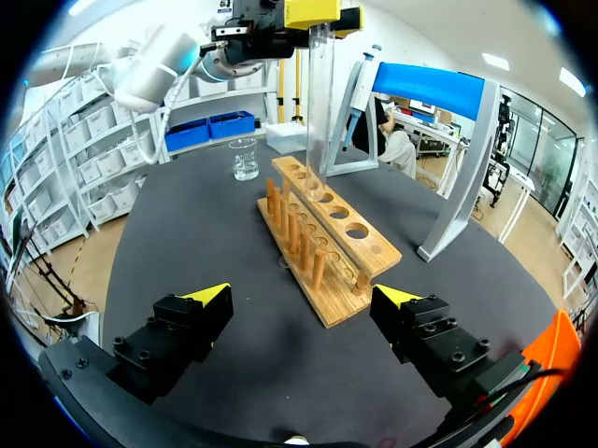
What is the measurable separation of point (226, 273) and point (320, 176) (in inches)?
6.60

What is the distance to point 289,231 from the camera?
238 mm

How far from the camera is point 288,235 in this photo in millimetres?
264

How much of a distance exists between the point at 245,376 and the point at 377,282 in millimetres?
186

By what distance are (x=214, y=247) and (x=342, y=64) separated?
290.4cm

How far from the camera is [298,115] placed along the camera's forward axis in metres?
1.899

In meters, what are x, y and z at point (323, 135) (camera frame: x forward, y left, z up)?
(0.167, -0.019, 0.074)

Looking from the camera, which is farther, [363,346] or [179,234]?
[179,234]

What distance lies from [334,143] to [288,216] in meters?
0.254

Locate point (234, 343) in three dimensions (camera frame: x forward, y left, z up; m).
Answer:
(0.165, 0.070, -0.129)

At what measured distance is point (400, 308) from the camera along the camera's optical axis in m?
0.073

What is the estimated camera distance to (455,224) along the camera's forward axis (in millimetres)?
288

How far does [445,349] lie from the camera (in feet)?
0.136

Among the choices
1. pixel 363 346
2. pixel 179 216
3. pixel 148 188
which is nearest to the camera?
pixel 363 346

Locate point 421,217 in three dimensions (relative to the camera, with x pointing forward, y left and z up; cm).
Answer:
(32.7, -22.6, 0.2)

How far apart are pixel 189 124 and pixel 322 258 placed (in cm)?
223.3

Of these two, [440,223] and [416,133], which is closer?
[440,223]

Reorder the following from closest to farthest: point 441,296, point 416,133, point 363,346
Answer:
point 363,346, point 441,296, point 416,133

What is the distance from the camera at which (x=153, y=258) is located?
0.245m

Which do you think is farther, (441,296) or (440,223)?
(440,223)

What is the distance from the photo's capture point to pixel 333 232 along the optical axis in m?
0.181

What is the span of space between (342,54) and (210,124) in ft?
6.729

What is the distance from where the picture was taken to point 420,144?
2599 mm
